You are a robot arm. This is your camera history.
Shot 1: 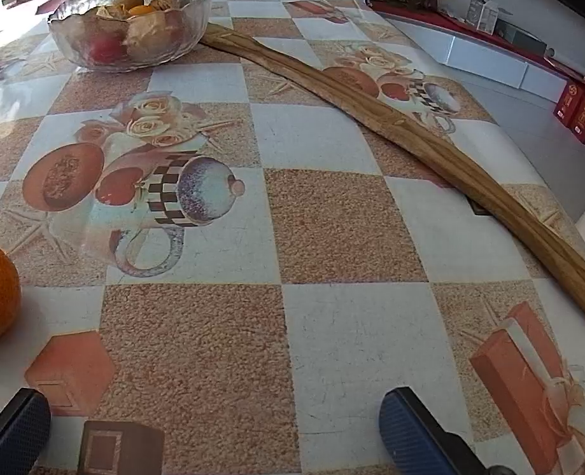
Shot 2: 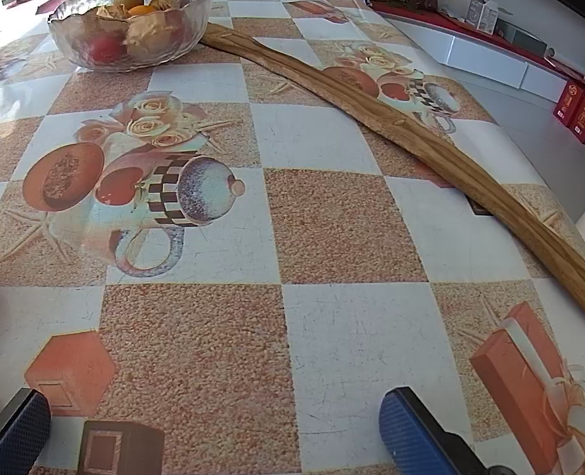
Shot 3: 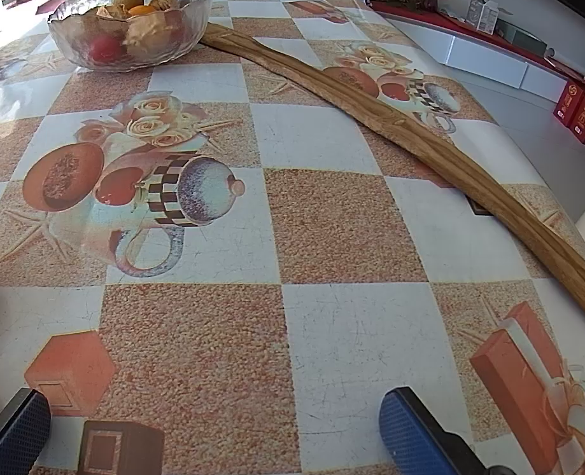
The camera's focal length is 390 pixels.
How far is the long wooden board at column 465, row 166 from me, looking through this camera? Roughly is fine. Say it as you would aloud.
Twenty centimetres.

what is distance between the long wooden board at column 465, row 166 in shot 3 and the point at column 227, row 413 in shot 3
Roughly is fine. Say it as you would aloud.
Seventeen centimetres.

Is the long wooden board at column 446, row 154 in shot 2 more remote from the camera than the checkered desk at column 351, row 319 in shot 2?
Yes.

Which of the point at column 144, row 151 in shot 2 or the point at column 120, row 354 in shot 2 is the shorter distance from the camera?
The point at column 120, row 354 in shot 2.

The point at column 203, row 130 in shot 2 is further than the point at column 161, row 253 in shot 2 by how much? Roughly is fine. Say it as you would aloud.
Six centimetres.

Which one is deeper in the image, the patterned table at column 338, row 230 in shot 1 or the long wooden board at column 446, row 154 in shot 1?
The long wooden board.

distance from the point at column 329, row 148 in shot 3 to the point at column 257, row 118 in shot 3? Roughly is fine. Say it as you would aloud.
Four centimetres.

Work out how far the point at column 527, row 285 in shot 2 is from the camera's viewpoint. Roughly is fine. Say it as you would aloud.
Sixteen centimetres.

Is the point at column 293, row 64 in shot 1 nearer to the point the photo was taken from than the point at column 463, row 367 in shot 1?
No.

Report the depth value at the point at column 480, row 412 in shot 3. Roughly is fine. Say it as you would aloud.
Twelve centimetres.

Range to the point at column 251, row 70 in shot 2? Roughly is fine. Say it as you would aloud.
Twenty-six centimetres.

